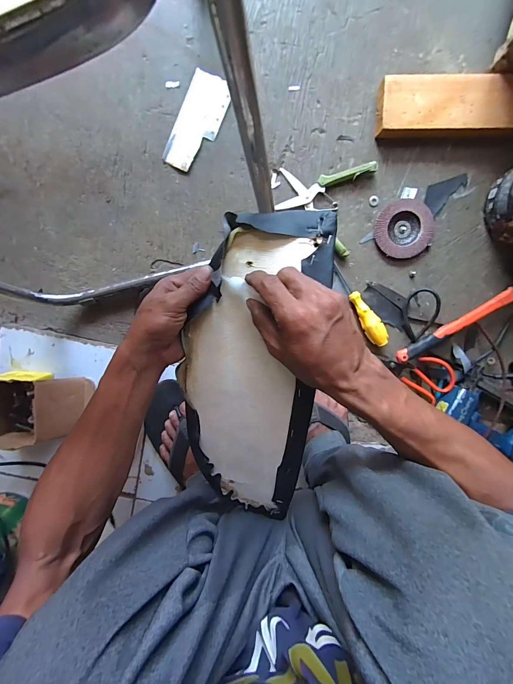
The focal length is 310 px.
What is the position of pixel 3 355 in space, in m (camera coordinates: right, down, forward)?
(-0.473, 0.025, 0.579)

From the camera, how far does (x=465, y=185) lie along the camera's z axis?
1.733 ft

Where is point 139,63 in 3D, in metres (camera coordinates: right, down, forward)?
(-0.194, -0.463, 0.514)

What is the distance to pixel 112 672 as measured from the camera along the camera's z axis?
184 millimetres

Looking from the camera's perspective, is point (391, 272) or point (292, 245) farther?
point (391, 272)

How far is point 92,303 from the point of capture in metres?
0.564

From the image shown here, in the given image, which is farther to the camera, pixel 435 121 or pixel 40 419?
pixel 40 419

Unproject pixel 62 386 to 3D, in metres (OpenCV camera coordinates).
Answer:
(-0.350, 0.080, 0.558)

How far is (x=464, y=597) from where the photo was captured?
0.165 metres

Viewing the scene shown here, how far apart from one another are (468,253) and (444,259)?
0.044 meters

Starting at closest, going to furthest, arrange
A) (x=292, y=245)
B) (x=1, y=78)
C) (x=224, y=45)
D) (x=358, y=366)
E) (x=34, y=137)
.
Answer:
(x=1, y=78)
(x=224, y=45)
(x=358, y=366)
(x=292, y=245)
(x=34, y=137)

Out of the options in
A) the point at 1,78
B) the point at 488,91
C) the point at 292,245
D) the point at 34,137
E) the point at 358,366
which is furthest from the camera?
the point at 34,137

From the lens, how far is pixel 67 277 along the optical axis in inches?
22.55

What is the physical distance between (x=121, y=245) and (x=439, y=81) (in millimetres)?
579

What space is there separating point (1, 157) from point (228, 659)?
780 millimetres

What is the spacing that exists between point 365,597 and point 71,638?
0.610 feet

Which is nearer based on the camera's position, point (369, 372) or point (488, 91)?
point (369, 372)

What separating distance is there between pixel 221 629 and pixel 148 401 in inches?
8.76

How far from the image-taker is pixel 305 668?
220mm

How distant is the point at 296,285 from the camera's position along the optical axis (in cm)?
27.9

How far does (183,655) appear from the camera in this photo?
0.696ft

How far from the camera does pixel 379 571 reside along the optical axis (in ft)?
0.670

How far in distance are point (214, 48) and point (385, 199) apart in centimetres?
37.3
